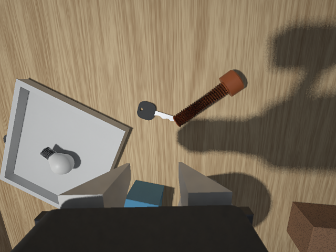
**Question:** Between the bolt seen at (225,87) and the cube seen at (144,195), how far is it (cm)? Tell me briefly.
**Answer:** The distance from the cube seen at (144,195) to the bolt seen at (225,87) is 16.1 cm.

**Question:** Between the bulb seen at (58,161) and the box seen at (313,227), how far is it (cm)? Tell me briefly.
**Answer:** The distance from the box seen at (313,227) to the bulb seen at (58,161) is 30.8 cm.

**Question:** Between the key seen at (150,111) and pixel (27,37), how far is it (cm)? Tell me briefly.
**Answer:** The distance from pixel (27,37) to the key seen at (150,111) is 18.4 cm.

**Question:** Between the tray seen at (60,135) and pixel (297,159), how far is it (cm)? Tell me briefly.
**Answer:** The distance from pixel (297,159) to the tray seen at (60,135) is 31.4 cm.

